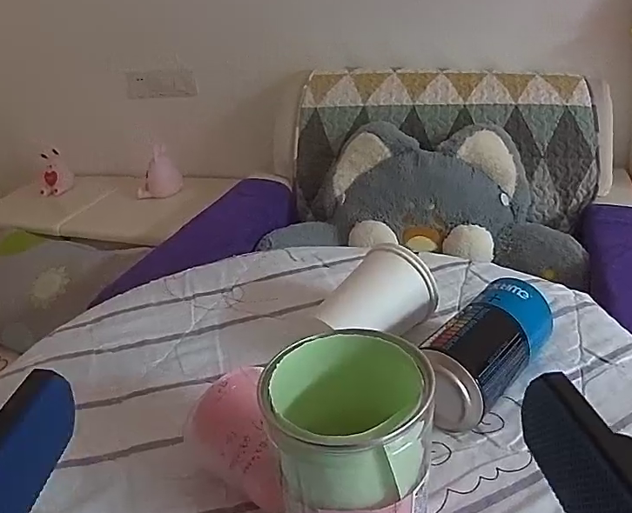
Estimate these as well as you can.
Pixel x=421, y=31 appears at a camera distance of 1174 millimetres.
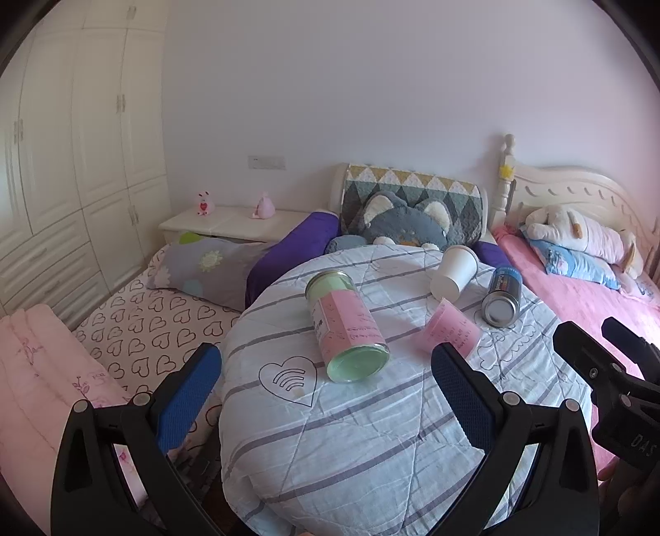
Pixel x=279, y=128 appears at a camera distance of 1256 millimetres.
